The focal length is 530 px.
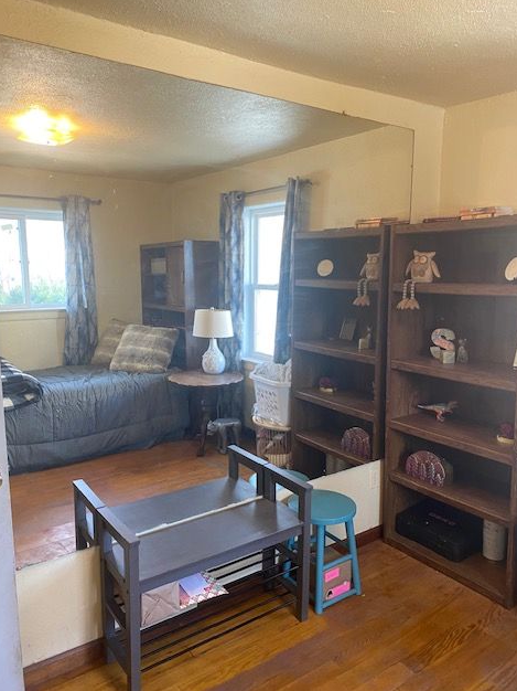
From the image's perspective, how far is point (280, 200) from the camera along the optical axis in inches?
104

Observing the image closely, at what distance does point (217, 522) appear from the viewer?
79.7 inches

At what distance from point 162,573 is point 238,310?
1.33 m

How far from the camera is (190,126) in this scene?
2.34 metres

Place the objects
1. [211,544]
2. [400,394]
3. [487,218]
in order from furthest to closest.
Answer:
[400,394] → [487,218] → [211,544]

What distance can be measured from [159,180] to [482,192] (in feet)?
5.27

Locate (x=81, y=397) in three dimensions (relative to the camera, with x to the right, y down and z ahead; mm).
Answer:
(-740, 218, 2195)

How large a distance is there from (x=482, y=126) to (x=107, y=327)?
207 centimetres

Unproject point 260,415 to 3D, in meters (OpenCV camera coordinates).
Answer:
(0.01, 0.38, 2.84)

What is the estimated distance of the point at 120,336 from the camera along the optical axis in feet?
7.22

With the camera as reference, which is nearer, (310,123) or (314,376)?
(310,123)

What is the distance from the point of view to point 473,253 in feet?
8.55

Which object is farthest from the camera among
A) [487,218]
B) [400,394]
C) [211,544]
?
[400,394]

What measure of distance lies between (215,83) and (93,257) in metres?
0.83

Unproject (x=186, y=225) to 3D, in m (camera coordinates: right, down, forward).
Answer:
(-0.32, -0.53, 2.35)

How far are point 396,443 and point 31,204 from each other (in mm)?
2010

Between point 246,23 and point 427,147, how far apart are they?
4.57 ft

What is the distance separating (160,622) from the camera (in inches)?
79.5

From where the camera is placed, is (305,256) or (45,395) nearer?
(45,395)

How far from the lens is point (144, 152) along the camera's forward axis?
7.37ft

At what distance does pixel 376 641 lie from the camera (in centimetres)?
205

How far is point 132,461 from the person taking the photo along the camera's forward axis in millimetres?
2369
